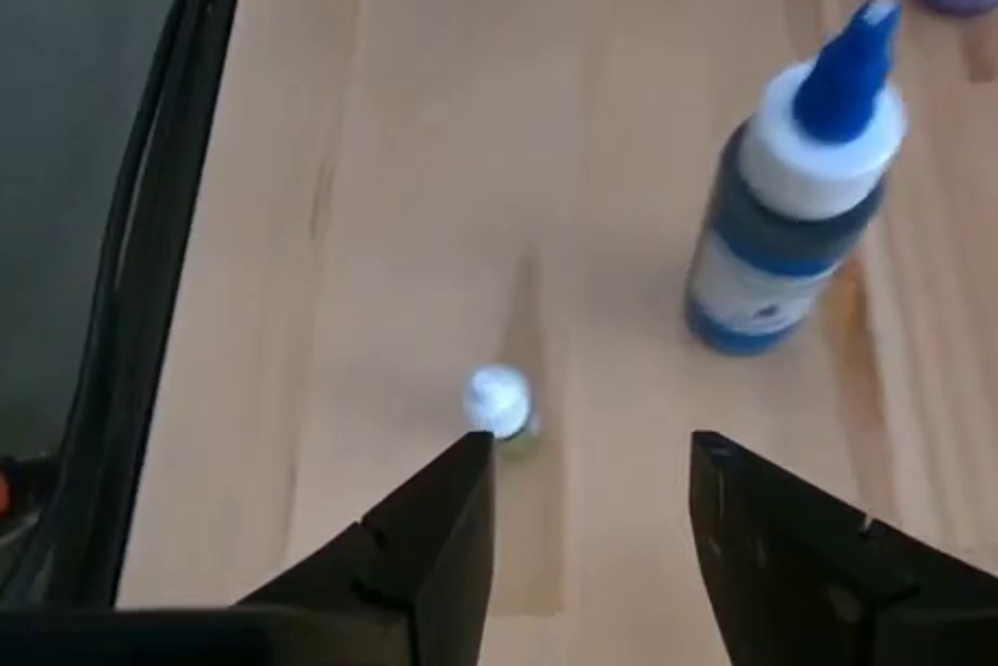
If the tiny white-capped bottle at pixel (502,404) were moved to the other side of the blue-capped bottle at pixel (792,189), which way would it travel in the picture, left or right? Right.
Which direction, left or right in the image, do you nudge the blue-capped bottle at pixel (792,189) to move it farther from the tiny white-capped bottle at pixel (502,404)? Right.
